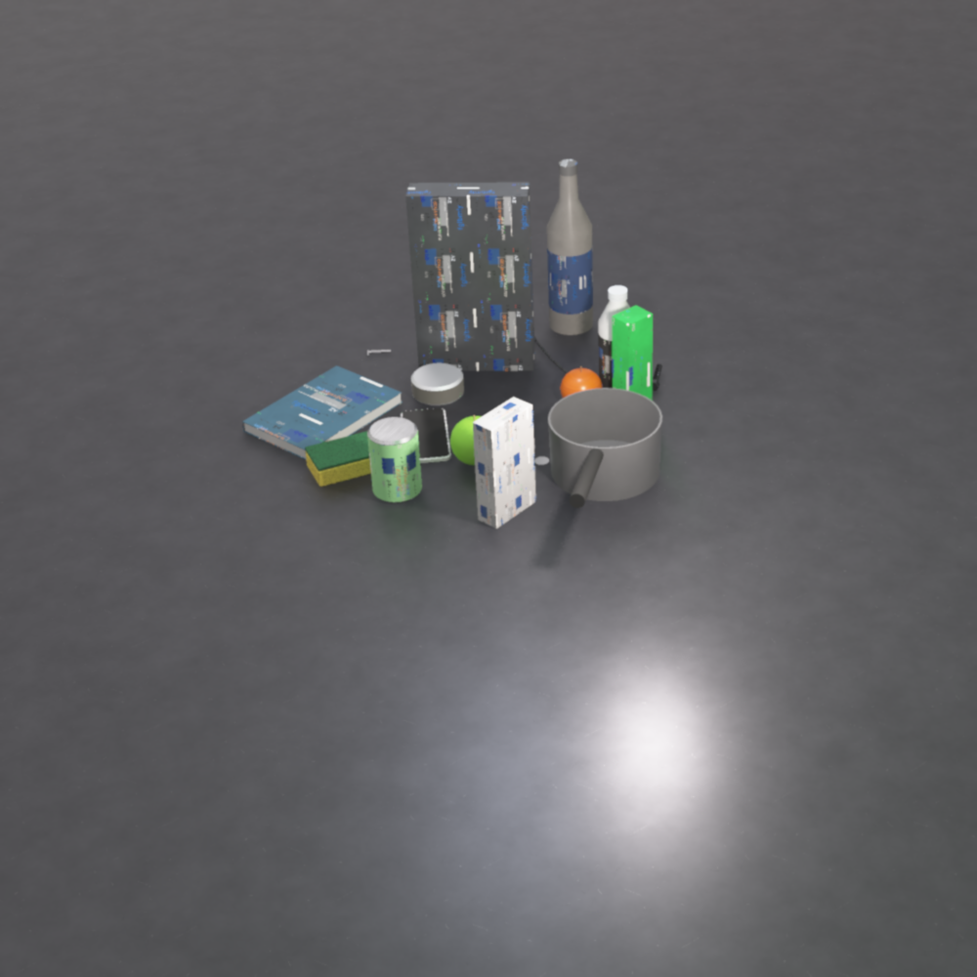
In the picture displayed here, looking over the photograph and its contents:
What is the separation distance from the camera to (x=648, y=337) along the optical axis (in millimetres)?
2753

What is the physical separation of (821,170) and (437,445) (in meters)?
1.23

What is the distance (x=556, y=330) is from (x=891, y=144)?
3.350ft

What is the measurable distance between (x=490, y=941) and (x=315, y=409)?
3.713 feet

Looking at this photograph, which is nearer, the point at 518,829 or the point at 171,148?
the point at 518,829

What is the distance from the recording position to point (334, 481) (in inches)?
106.60

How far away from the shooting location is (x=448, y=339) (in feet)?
9.65

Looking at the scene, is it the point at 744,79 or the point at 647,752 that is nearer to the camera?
the point at 647,752

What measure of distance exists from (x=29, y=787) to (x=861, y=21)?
2.93 meters

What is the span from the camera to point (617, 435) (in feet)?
9.06

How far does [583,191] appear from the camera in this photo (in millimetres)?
3530

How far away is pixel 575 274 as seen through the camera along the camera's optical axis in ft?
9.82

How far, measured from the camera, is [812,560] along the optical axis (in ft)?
8.20

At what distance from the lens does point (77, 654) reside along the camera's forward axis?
239.7 centimetres

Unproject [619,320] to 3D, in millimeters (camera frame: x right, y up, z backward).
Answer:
(201, 256, -2725)

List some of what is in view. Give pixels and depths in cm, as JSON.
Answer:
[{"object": "phone", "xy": [431, 434], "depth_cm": 279.9}, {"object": "sponge", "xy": [339, 459], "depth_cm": 270.3}]

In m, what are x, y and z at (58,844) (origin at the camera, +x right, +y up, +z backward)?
(-0.508, -0.421, -2.103)

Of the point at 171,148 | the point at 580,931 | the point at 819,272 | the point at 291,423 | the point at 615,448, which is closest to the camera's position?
the point at 580,931
